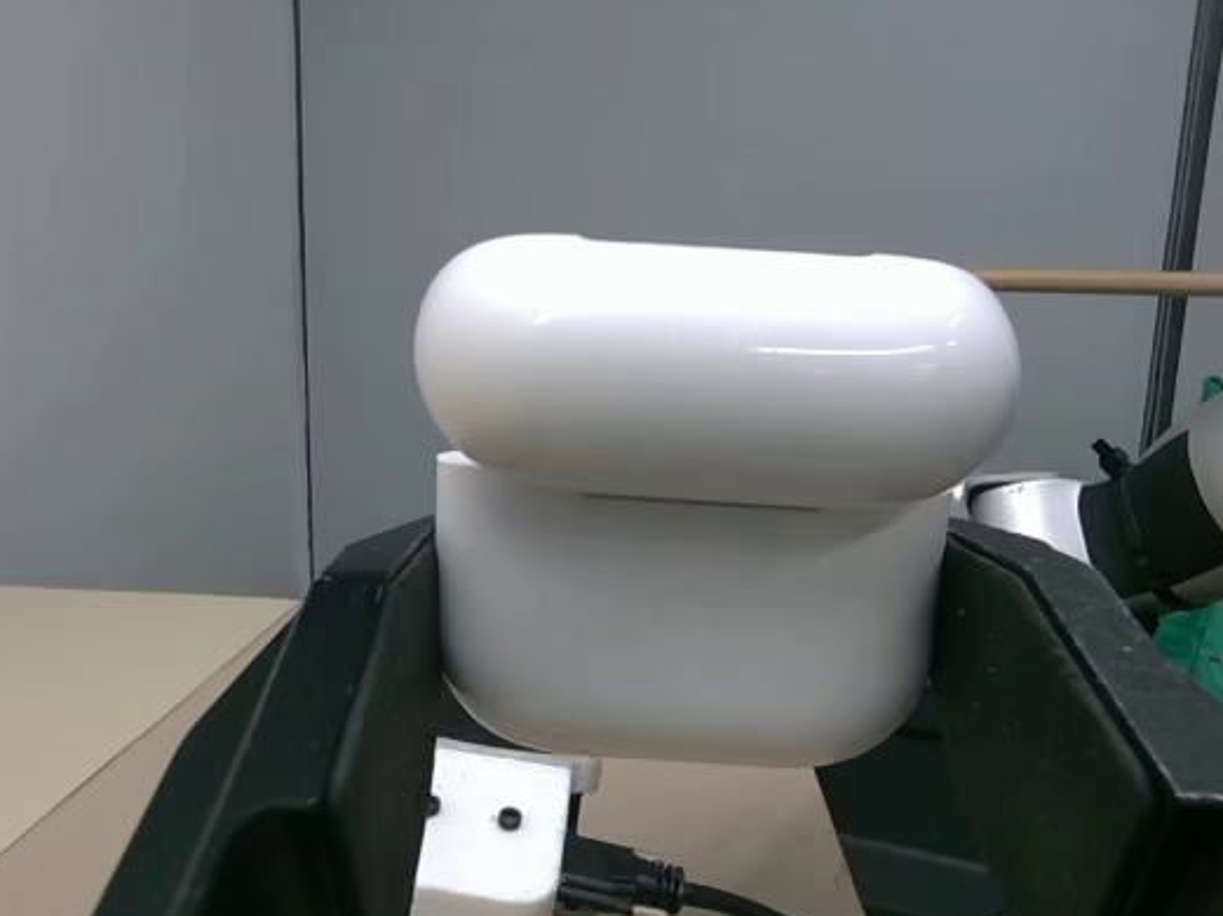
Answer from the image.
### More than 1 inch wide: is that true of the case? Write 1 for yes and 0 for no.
1

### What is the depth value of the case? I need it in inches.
Roughly 3.4 inches from the viewpoint.

